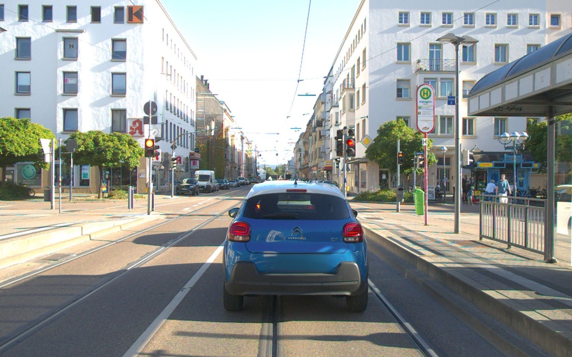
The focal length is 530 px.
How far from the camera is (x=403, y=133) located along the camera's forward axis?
3874 cm

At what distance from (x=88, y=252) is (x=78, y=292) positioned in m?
4.18

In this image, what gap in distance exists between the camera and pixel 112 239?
13817 millimetres

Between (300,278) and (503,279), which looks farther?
(503,279)

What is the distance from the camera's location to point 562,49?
5.74 meters

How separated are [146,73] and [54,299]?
143ft

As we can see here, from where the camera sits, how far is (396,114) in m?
48.3

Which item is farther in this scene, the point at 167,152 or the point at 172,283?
the point at 167,152

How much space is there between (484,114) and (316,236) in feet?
13.4

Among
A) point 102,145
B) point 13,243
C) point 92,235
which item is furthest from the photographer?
point 102,145

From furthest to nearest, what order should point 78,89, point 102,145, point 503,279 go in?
point 78,89
point 102,145
point 503,279

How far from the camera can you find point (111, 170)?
1914 inches

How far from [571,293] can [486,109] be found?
9.75ft

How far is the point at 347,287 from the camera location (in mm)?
5858

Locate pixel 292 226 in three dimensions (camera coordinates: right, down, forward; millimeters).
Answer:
(77, 501, 5869)

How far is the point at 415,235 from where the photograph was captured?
11.5m

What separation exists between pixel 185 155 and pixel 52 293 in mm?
61098

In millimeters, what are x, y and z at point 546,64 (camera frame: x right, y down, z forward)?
(2952, -1234, 5975)

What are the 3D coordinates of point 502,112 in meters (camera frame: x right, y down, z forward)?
(3.43, -1.00, 8.36)

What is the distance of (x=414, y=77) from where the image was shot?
48.3m

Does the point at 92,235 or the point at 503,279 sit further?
the point at 92,235

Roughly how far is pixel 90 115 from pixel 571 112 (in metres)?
45.8

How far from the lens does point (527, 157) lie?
129 ft
